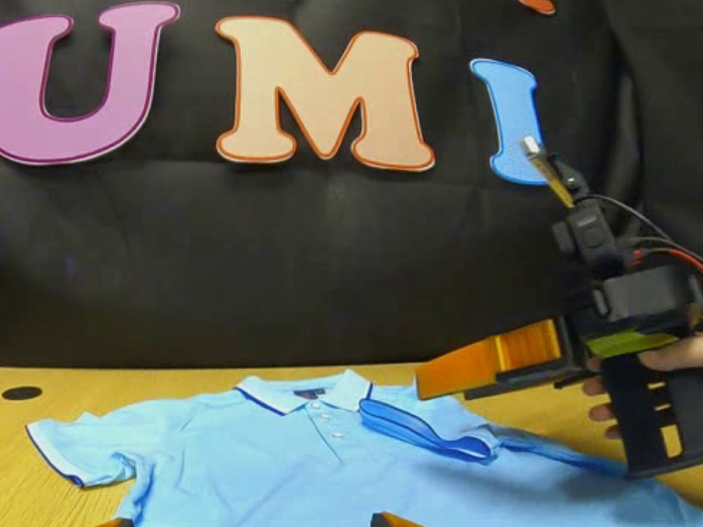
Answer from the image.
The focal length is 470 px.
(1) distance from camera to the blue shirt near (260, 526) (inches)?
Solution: 9.0 inches from the camera.
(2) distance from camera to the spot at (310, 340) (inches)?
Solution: 26.3 inches from the camera.
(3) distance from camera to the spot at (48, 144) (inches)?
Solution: 21.0 inches from the camera.
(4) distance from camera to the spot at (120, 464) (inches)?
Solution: 11.1 inches from the camera.
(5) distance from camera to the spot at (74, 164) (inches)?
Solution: 21.7 inches from the camera.
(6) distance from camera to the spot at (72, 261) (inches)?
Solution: 21.8 inches from the camera.
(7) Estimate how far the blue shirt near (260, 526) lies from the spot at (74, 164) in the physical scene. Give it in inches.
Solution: 22.8 inches or so.
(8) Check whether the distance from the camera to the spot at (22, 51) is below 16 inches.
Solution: No.
